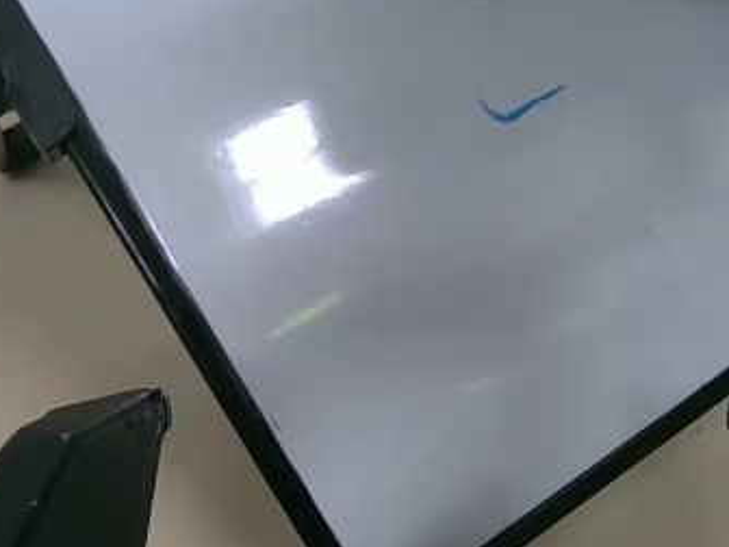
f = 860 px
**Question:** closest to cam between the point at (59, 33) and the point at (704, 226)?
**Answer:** The point at (59, 33).

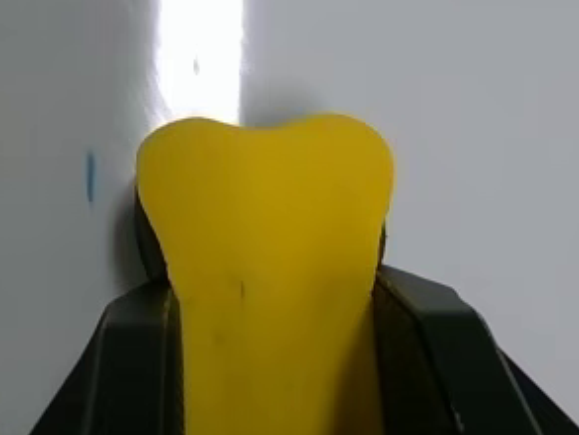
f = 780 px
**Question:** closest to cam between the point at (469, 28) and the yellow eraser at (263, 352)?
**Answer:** The yellow eraser at (263, 352).

